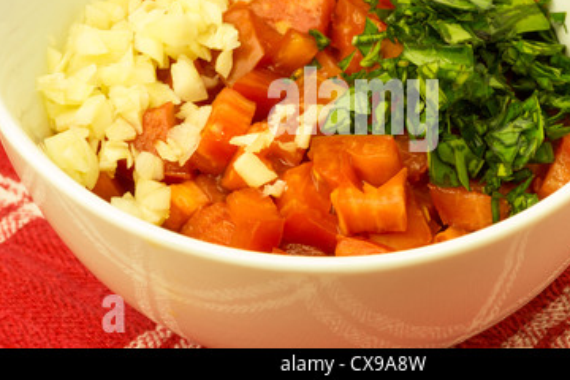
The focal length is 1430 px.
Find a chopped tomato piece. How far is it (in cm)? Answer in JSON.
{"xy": [357, 155], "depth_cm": 30.2}
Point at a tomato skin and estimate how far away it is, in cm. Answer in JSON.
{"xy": [295, 10], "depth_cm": 34.1}
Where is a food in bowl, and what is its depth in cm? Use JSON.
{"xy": [347, 117], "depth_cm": 30.8}
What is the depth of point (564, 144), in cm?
30.7
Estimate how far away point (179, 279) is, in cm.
26.9
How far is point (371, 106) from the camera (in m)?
0.309
